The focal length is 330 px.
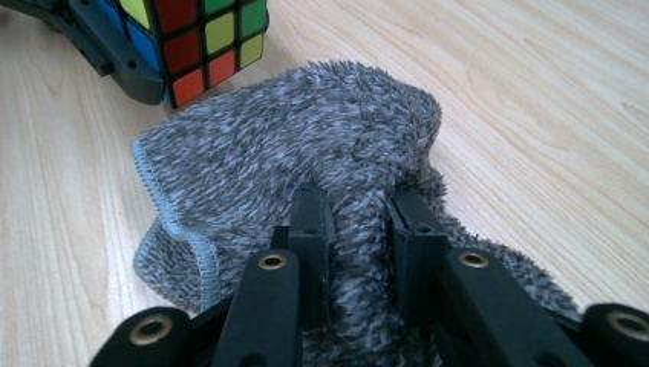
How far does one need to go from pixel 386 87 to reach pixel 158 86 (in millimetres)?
92

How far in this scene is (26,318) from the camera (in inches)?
5.09

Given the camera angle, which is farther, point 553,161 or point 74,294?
point 553,161

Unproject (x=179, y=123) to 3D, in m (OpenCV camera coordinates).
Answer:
(-0.059, -0.025, 0.136)

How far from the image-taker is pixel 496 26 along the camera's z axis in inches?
9.58

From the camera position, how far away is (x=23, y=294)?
0.134m

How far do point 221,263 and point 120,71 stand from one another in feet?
0.295

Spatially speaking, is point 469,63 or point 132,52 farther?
point 469,63

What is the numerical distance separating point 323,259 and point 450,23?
0.237 m

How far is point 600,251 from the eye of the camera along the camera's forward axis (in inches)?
5.84

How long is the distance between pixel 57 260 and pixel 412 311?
5.91 inches

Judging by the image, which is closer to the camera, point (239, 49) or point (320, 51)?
point (239, 49)

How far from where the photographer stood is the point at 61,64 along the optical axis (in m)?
0.212

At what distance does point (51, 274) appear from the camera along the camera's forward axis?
0.456 feet

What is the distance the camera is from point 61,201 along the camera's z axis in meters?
0.158

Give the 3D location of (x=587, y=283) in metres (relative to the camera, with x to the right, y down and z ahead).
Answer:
(0.113, 0.042, 0.141)

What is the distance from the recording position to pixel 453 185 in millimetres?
166

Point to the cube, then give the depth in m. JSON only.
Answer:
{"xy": [201, 38], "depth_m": 0.130}
